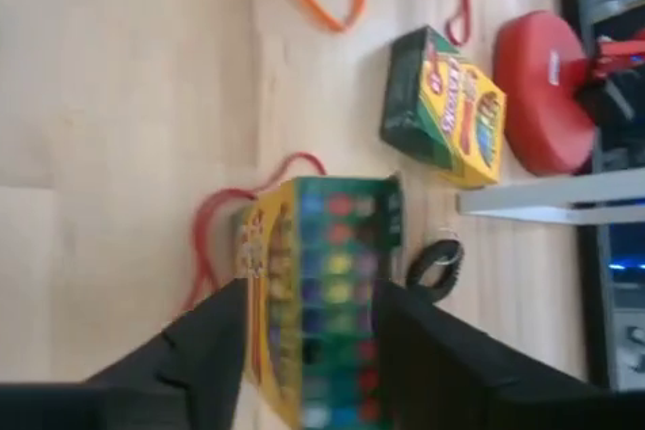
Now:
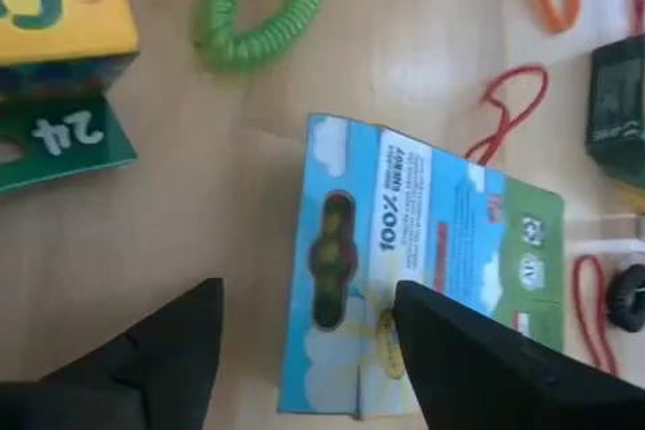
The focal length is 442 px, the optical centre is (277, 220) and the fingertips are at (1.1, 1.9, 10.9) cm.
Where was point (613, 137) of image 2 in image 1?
[396, 126]
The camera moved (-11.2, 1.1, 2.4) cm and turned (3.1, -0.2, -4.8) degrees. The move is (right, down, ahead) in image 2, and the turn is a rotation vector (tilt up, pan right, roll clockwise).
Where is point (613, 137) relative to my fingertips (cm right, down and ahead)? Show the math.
In image 1: (396, 126)
Lens distortion: small
Without the rotation = (396, 126) rotated by (-3.1, 0.2, 4.8) degrees = (403, 161)
Shift in x = 403 - 613 = -210 px
Pixels from centre = 403 - 277 = 126 px
Depth = (focal length · move right - pixels from centre · move ahead) / shift = (442 · (-11.2) - 126 · 2.4) / (-210) = (-4950.4 - 302.4) / (-210) = -5252.8 / (-210) = 25.0 cm
Right of the camera ≈ 19.2 cm
Down from the camera ≈ -4.8 cm
From the fingertips = (right, down, depth) - fingertips = (19.2, -4.8, 25.0) - (1.1, 1.9, 10.9) = (18.1, -6.7, 14.1) cm
Is that point where the fingertips would close? no
